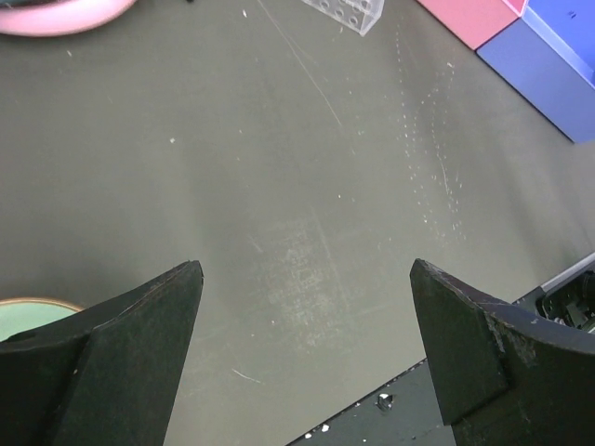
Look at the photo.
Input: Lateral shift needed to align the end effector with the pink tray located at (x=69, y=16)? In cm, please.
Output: Left by 17.8 cm.
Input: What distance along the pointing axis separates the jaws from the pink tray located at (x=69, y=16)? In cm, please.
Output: 20.9 cm.
